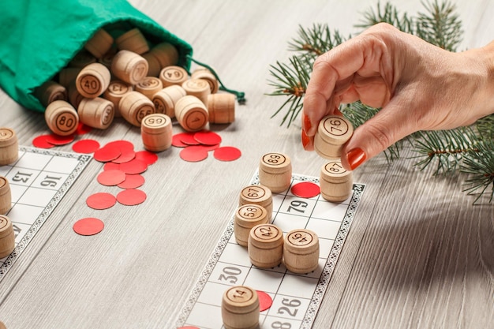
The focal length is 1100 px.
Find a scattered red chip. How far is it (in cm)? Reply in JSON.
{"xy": [305, 189], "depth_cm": 66.1}
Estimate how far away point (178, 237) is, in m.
0.627
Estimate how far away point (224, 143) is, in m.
0.719
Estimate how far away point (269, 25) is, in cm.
87.3
